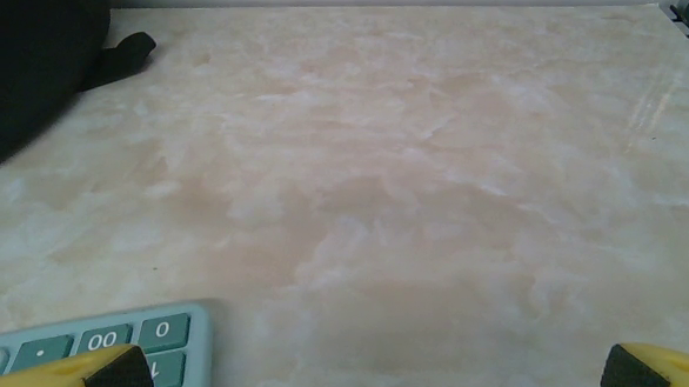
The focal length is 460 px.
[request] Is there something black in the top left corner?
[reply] Yes, there is.
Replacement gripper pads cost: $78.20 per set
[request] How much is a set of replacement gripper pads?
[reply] $78.20 per set
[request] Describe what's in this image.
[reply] A marbled beige surface with part of a teal keypad device at the lower left, a black object at the upper left, and yellow-and-black gripper fingertips at the bottom edge.
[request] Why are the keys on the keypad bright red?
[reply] They aren't red, the keys are dark green-teal.
[request] How do I reposition the tool tip sideways and up or down so it's aimed at the calculator seen at column 165, row 369?
[reply] left by 7.5 cm and down by 5.4 cm
